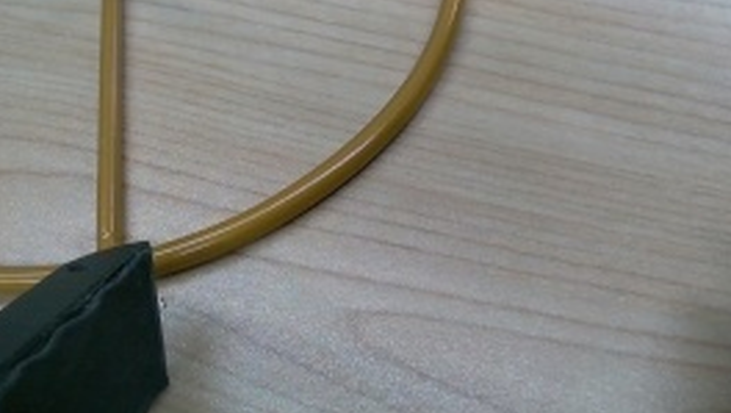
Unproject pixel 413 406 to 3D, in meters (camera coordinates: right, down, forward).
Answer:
(0.008, 0.032, 0.094)

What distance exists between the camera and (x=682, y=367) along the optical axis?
0.094 meters

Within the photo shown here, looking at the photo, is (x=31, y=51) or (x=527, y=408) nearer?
(x=527, y=408)

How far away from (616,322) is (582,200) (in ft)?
0.078

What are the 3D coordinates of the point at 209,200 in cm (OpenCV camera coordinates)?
(-2.9, -0.1, 11.5)

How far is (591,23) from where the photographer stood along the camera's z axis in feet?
0.432

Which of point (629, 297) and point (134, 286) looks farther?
point (629, 297)

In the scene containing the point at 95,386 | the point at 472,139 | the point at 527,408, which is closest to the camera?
the point at 95,386

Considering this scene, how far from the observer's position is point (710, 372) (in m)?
0.093

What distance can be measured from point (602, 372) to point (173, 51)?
0.354 feet

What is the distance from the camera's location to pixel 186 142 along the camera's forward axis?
0.122 metres

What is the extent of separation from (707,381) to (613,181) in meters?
0.039

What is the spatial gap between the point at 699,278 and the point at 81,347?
96 millimetres

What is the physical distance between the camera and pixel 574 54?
128 millimetres

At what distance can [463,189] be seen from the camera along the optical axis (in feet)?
0.371

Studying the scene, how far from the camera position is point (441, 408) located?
9.4cm

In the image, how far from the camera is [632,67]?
125 millimetres

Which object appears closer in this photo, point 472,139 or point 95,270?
point 95,270

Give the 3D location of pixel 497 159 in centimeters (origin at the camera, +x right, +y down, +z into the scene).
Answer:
(2.6, -0.9, 11.6)

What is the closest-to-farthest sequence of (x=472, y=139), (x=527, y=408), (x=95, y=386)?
(x=95, y=386)
(x=527, y=408)
(x=472, y=139)

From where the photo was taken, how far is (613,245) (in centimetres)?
10.5

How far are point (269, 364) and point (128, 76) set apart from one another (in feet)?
0.234

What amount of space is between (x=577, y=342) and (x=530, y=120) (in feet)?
0.150
